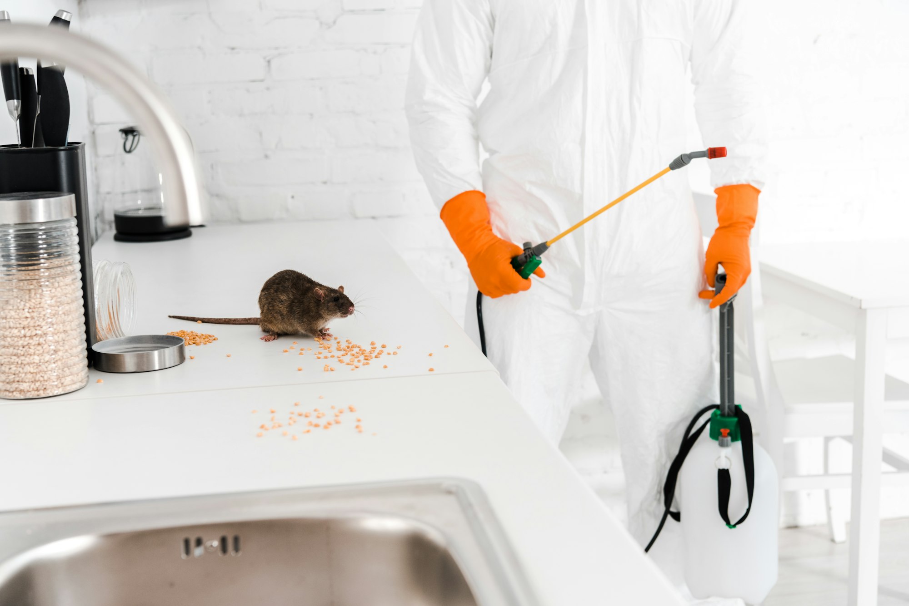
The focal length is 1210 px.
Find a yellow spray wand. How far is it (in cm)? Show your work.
Position in the image: (537, 250)
Endpoints: (513, 267), (722, 147)
Span in pixels = √((722 - 513)² + (267 - 147)²) = 241 px
True span ≈ 42.3 cm
Distance from the camera = focal length × true span / span in pixels = 1210 × 42.3 / 241 = 212.4 cm
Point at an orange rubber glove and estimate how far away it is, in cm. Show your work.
Position in the image: (731, 240)
Endpoints: (719, 305), (741, 185)
Span in pixels = √((741 - 719)² + (305 - 185)²) = 122 px
True span ≈ 22.9 cm
Distance from the camera = focal length × true span / span in pixels = 1210 × 22.9 / 122 = 227.1 cm
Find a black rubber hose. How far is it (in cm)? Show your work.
Position in the image: (481, 322)
Endpoints: (477, 290), (483, 355)
Span in pixels = √((483 - 477)² + (355 - 290)²) = 65 px
True span ≈ 12.4 cm
Distance from the camera = focal length × true span / span in pixels = 1210 × 12.4 / 65 = 230.8 cm
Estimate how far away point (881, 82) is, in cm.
289.1
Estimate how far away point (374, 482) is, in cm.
136.7
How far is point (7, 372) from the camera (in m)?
1.533
